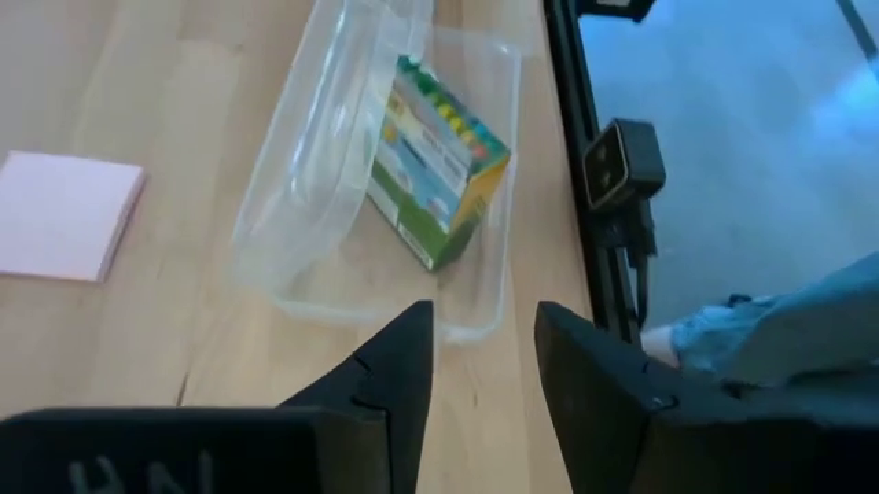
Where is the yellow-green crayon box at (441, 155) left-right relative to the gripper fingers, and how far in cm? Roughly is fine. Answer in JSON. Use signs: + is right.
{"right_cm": -1}
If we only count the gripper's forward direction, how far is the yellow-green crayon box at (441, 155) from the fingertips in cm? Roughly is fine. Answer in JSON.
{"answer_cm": 10}
